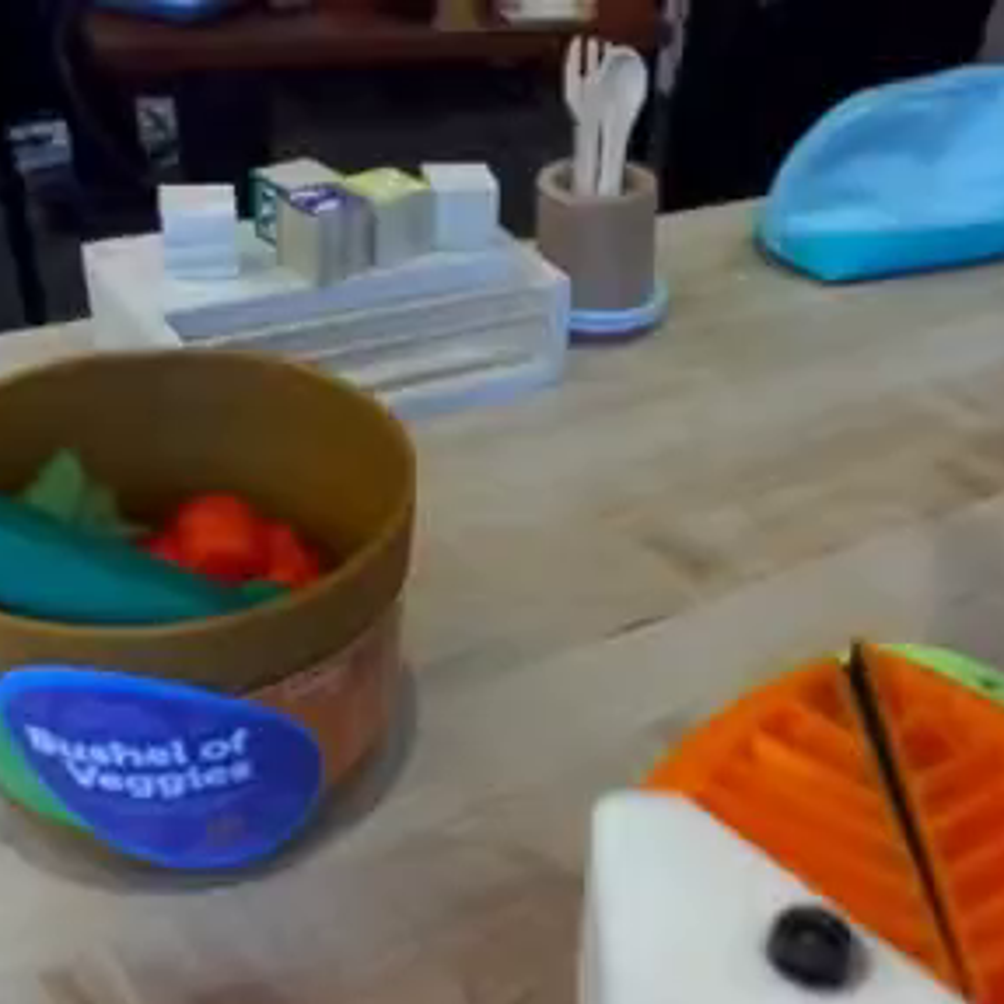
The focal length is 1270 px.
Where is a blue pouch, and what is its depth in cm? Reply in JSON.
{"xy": [935, 176], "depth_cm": 70.4}
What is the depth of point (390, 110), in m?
3.505
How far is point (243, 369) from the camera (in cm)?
38.7
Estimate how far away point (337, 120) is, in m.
3.411
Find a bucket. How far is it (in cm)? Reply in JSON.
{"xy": [173, 736], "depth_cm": 30.6}
